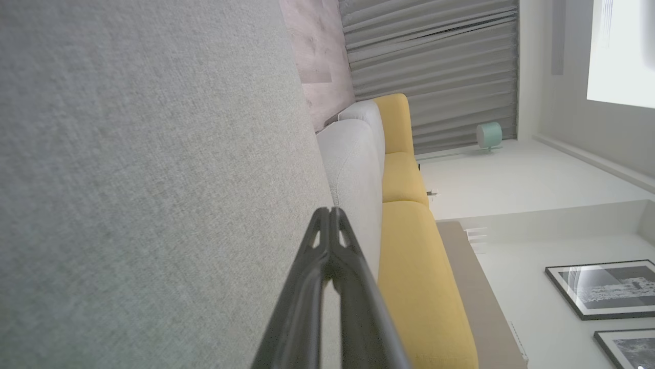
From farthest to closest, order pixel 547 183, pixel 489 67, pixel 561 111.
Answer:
1. pixel 489 67
2. pixel 561 111
3. pixel 547 183

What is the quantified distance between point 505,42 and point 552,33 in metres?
0.462

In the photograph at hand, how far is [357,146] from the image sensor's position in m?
1.007

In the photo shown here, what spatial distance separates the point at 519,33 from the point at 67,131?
398.8cm

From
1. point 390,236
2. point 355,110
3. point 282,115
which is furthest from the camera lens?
point 355,110

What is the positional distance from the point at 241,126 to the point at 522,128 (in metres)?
3.987

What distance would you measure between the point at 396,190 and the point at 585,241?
1413 mm

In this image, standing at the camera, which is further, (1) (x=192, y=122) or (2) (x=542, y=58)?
(2) (x=542, y=58)

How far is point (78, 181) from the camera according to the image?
0.099 m

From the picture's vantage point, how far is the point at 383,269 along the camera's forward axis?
1115mm

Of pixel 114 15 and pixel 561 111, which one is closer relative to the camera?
pixel 114 15

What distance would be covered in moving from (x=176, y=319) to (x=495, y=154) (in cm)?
356.2

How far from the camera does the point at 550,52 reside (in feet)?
8.941

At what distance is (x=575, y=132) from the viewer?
98.95 inches

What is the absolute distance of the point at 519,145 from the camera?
3.031 m

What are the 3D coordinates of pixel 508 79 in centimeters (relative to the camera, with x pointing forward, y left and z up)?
(301.8, -225.4, 143.4)

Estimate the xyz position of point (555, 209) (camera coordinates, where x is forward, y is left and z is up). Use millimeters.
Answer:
(1720, -1624, -102)

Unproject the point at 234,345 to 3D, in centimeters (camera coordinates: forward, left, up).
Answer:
(16.7, 6.3, -10.3)

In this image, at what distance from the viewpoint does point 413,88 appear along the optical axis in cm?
328.6

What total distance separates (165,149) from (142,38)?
0.203ft

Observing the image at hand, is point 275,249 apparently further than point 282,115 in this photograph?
No

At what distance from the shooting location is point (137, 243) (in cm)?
11.8

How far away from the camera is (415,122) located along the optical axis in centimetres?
344.9
